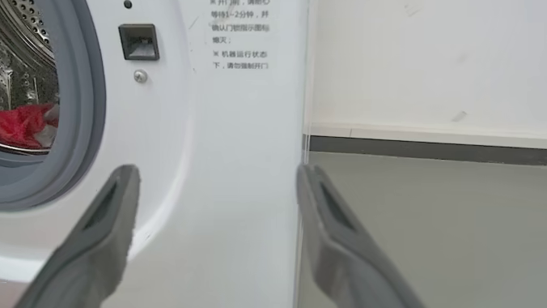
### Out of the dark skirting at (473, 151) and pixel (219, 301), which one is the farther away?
the dark skirting at (473, 151)

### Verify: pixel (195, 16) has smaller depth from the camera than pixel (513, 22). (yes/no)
yes

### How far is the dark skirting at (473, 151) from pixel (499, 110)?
9.9 centimetres

